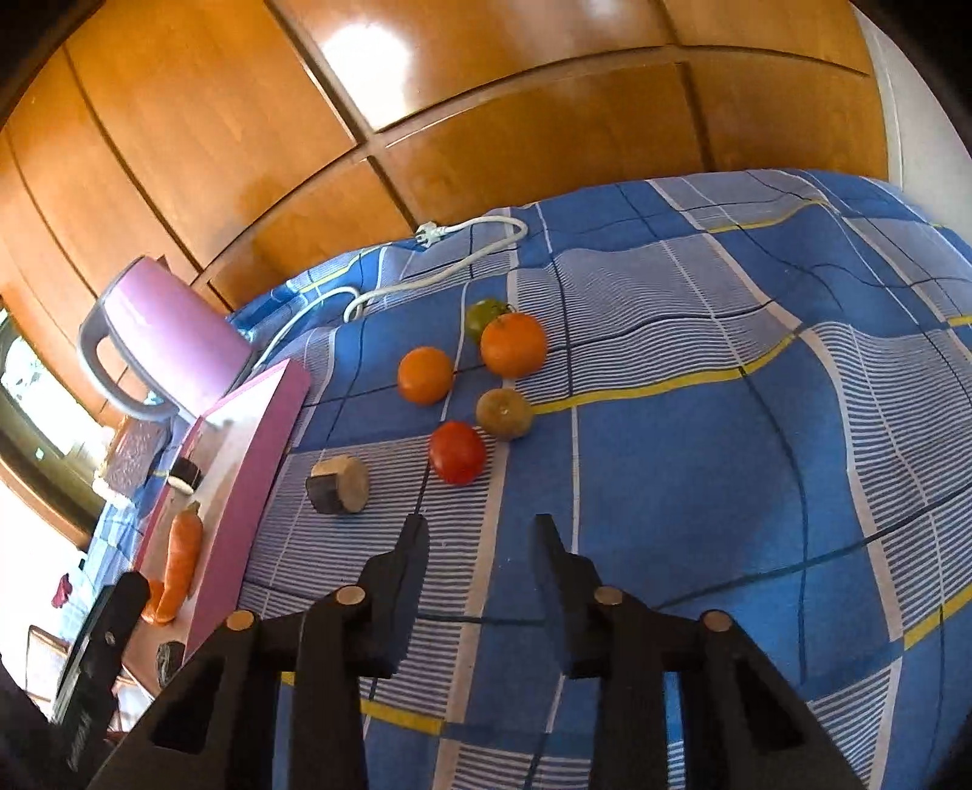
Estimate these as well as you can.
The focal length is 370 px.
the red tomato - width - 2.7 cm
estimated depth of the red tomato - 17.2 cm
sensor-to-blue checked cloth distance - 13.9 cm
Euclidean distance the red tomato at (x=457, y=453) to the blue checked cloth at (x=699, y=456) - 10.9 cm
